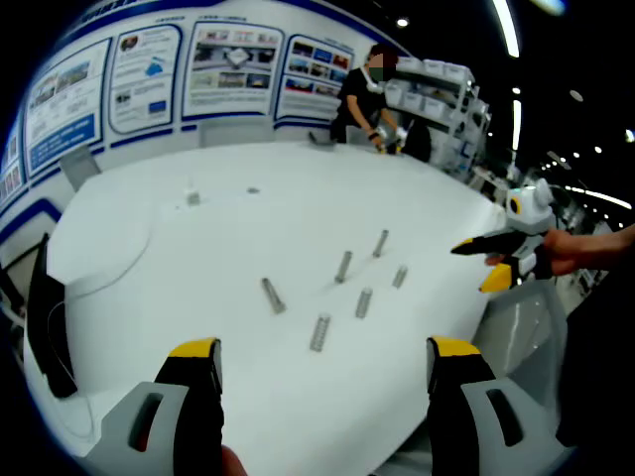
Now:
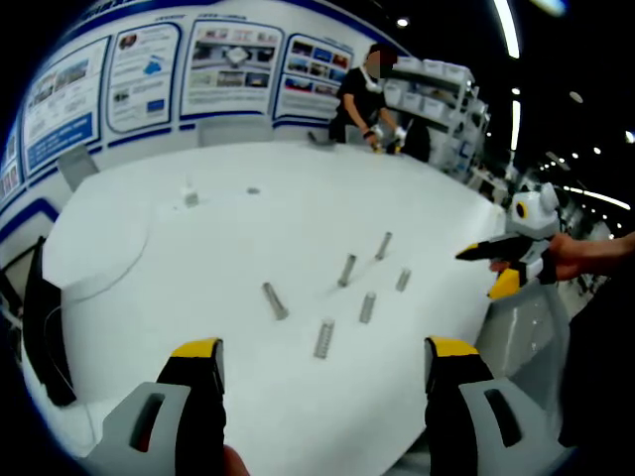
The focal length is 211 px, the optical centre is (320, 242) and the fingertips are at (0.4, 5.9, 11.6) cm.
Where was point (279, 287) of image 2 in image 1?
[277, 283]
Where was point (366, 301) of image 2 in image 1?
[362, 297]
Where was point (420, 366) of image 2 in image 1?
[420, 364]
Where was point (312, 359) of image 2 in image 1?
[308, 352]
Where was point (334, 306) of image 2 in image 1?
[331, 302]
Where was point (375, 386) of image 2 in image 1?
[371, 380]
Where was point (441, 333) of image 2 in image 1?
[439, 331]
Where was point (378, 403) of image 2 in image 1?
[374, 397]
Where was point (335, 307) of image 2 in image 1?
[332, 303]
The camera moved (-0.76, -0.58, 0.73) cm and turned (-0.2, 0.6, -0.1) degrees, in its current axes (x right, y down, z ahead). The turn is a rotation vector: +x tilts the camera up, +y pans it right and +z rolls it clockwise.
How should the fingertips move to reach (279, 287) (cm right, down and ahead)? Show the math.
Same point in image 1: (277, 283)
Lens distortion: small
With the camera's turn undone = (277, 283) rotated by (0.2, -0.6, 0.1) degrees = (275, 282)
Parallax in y = 282 - 287 = -5 px, too small to triangulate
Estimated depth ≈ 30.4 cm
Right of the camera ≈ -6.1 cm
Down from the camera ≈ 6.7 cm
From the fingertips = (right, down, depth) - fingertips = (-6.1, 6.7, 30.4) - (0.4, 5.9, 11.6) = (-6.5, 0.8, 18.8) cm
Is that point where the fingertips would close? no
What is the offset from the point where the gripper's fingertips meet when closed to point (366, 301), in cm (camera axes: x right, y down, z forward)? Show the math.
Same point in image 1: (362, 297)
Lens distortion: small
With the camera's turn undone = (362, 297) rotated by (0.2, -0.6, 0.1) degrees = (360, 296)
Parallax in x = 360 - 366 = -6 px, too small to triangulate
Estimated depth ≈ 30.4 cm
Right of the camera ≈ 6.9 cm
Down from the camera ≈ 8.9 cm
From the fingertips = (right, down, depth) - fingertips = (6.9, 8.9, 30.4) - (0.4, 5.9, 11.6) = (6.5, 3.0, 18.8) cm
Is that point where the fingertips would close? no
